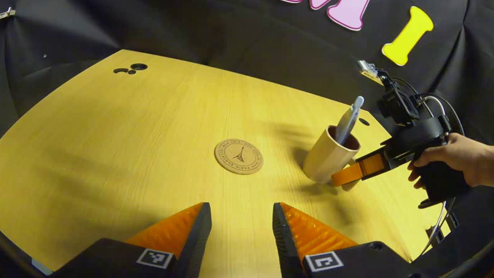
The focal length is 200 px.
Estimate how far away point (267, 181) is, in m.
0.330
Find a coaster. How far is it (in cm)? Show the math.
Pixel: (237, 154)
Edge pixels: (216, 145), (260, 167)
Size in pixels = sqrt((260 - 216)**2 + (167 - 145)**2) = 49 px
True size ~ 9.2 cm
Depth = focal length * true size / size in pixels = 200 * 9.2 / 49 = 37.6 cm
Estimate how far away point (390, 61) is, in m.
0.640
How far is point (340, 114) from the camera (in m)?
0.696
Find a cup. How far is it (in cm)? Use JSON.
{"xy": [329, 157], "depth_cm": 32.3}
